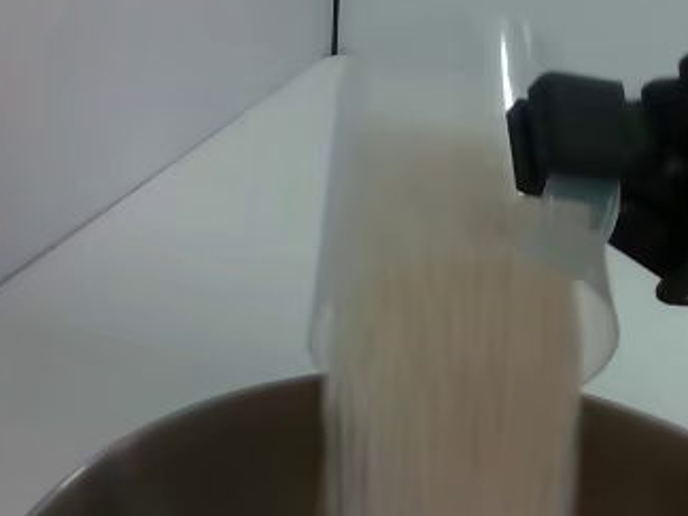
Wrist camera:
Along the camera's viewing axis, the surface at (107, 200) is 649 millimetres out.
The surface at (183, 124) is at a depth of 702 millimetres.
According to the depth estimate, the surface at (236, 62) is 742 millimetres from the camera.
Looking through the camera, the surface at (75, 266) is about 603 millimetres away.
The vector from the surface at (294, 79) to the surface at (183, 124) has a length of 136 millimetres.
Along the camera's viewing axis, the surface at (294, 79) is 820 millimetres out.
